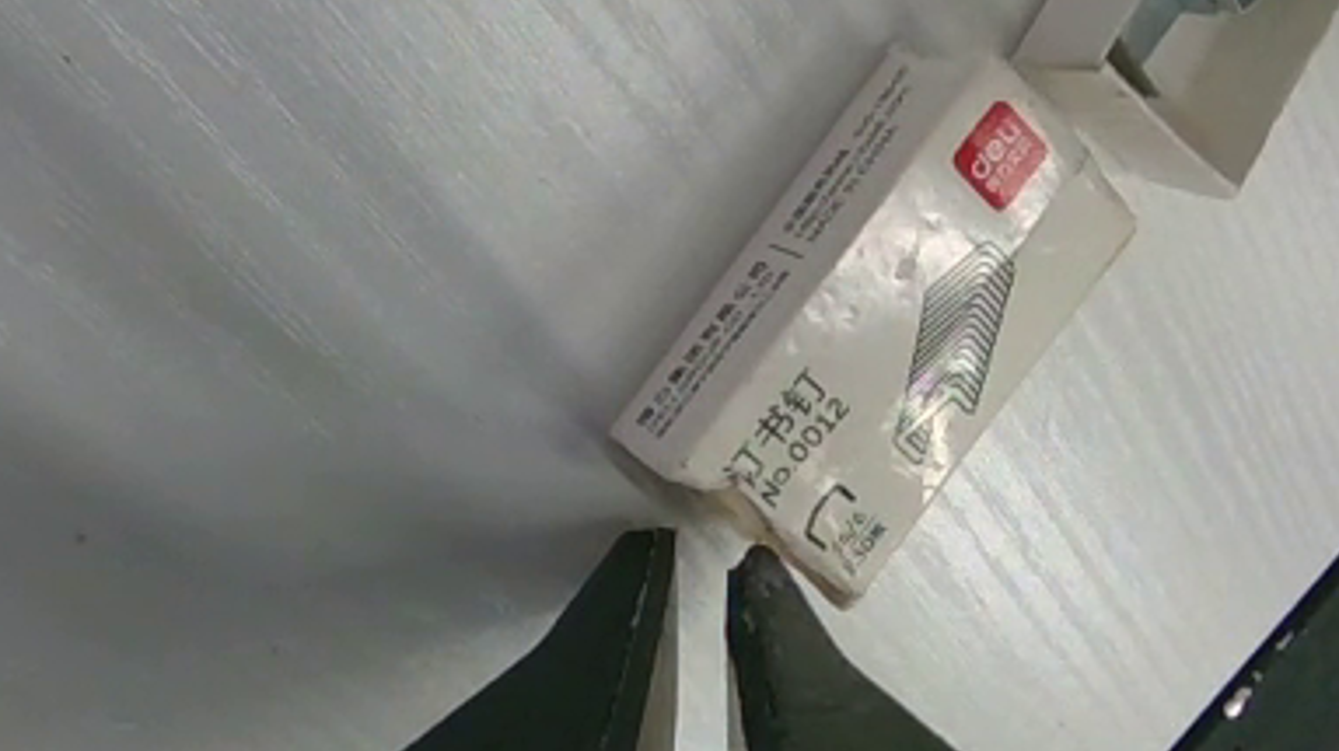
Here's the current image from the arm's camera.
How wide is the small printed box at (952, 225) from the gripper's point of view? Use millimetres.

32

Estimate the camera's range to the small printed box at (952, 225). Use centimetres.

13.7

